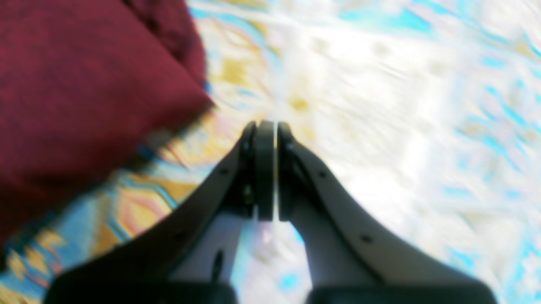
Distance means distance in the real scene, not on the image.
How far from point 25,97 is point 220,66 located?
0.324 feet

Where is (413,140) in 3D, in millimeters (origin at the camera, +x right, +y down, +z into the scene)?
(83, -7, 134)

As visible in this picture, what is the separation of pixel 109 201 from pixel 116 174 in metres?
0.02

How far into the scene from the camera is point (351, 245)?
2.16 inches

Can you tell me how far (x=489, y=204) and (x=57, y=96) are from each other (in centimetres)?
25.3

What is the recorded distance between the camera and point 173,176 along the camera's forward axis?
0.13 meters

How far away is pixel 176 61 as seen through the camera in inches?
4.65

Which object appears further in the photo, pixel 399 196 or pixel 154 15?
pixel 399 196

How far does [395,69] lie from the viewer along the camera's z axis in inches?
4.99

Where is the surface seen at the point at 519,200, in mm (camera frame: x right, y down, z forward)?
(158, 30, 144)

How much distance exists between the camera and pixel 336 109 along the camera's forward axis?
128 millimetres

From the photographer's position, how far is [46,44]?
11.3 centimetres

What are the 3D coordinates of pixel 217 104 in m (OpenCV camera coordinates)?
(-0.028, -0.026, 0.122)

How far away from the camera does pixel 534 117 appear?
13.7 cm

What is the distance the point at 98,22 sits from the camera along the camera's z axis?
4.48 inches

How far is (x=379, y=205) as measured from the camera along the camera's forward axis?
0.452 ft

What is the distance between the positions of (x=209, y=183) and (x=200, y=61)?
72 millimetres

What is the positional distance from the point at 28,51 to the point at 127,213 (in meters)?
0.10

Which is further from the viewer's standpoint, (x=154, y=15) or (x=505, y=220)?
(x=505, y=220)

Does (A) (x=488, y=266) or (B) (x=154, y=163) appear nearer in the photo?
(B) (x=154, y=163)

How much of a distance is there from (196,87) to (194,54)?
0.02 meters
